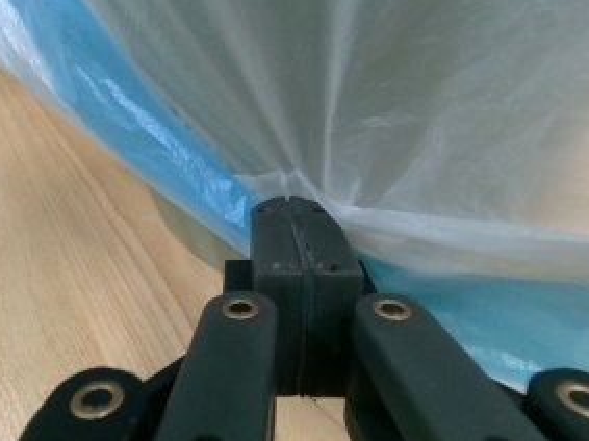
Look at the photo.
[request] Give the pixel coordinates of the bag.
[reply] <350, 117>
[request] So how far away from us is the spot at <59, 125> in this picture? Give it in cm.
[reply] 21.3 cm
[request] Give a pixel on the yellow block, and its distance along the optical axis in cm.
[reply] Yellow block not found
